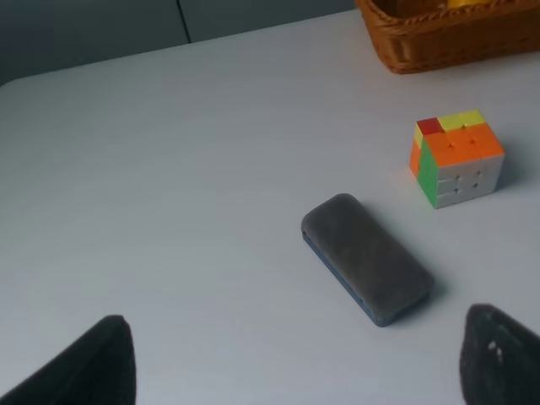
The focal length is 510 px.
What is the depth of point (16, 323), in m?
0.43
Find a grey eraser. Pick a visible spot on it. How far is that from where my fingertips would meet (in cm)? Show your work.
Where the fingertips would meet: pixel (288, 330), depth ≈ 12.4 cm
Grey eraser: pixel (367, 257), depth ≈ 40.5 cm
Forward = object depth - fingertip depth = 40.5 - 12.4 = 28.1 cm
Right of the fingertips ≈ 7.0 cm
Down from the fingertips ≈ 1.1 cm
Total distance = √(forward² + right² + down²) = √(28.1² + 7.0² + 1.1²) = 29.0 cm
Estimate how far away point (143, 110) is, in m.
0.58
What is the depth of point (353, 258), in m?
0.41
